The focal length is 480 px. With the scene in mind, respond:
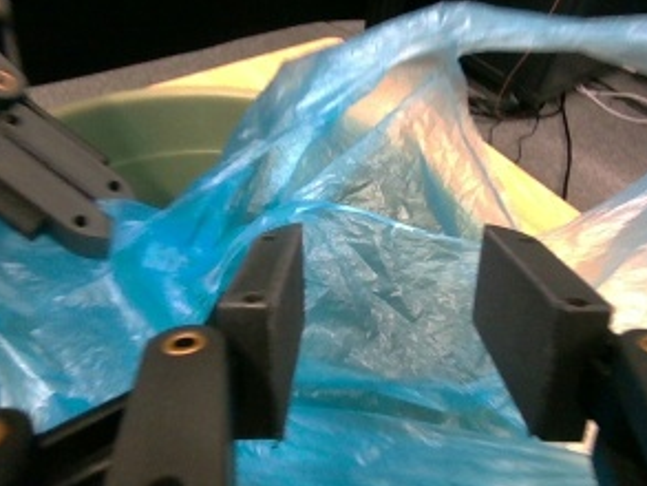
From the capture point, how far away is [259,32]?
155.3 centimetres

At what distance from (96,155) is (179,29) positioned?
1444mm

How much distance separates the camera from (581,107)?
1.721m

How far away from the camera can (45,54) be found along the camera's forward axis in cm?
124.6

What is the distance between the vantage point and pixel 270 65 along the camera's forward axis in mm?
605

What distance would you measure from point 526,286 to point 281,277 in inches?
1.67

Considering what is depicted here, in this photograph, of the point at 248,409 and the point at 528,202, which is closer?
the point at 248,409

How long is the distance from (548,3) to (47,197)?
5.079 ft

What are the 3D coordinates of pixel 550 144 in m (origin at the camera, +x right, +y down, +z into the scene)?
(0.758, -0.326, 1.560)

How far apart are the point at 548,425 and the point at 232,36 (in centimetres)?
162.0

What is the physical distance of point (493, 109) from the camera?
163.9 centimetres

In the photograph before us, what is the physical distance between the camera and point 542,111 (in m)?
1.683

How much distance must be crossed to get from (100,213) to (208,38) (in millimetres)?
1512

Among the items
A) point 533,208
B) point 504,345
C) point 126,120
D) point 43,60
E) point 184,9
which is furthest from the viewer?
point 184,9

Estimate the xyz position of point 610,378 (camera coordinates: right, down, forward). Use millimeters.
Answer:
(41, 19, 66)

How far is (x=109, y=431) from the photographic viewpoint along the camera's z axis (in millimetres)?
66

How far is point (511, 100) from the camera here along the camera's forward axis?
64.43 inches

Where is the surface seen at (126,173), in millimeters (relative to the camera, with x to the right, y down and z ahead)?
(-91, -32, 227)

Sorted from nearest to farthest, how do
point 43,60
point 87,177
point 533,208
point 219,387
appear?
point 219,387 → point 87,177 → point 533,208 → point 43,60

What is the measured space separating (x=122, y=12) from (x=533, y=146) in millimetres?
1280

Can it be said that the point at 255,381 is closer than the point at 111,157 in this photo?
Yes

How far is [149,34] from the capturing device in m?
1.362

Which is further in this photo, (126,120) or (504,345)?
(126,120)
